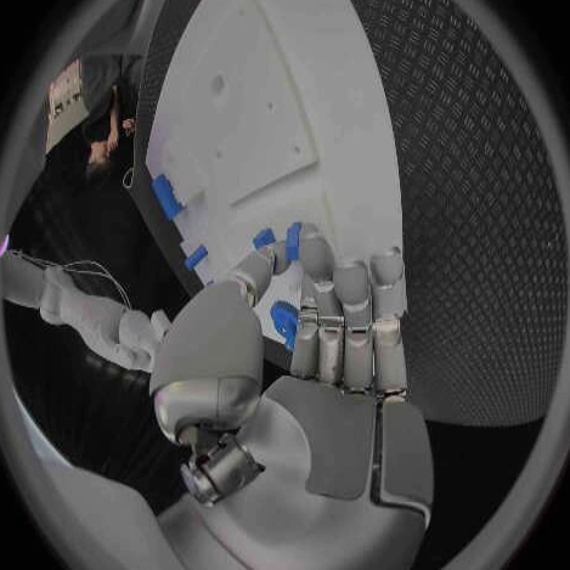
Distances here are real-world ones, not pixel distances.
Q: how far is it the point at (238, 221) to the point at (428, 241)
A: 6.9 in
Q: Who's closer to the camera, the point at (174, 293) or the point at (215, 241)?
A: the point at (215, 241)
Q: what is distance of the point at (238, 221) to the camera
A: 6.8 in
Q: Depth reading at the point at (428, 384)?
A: 6.4 in
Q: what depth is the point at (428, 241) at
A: 3.6 in
